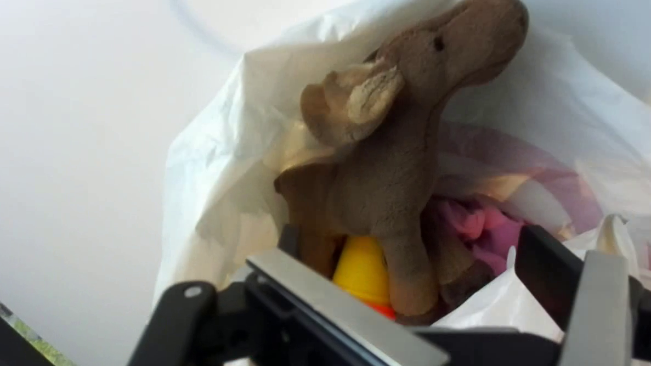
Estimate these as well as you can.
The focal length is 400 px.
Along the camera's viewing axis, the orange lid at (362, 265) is 25.5 cm out.
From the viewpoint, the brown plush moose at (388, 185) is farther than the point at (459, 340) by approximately 12.3 cm.
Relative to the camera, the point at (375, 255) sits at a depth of 25.1 cm.
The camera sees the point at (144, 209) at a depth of 37.3 cm.
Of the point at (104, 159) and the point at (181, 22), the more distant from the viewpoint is the point at (104, 159).
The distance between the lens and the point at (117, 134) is 33.1 cm.
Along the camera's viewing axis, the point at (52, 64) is 30.9 cm out.
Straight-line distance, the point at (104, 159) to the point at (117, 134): 3.4 cm.
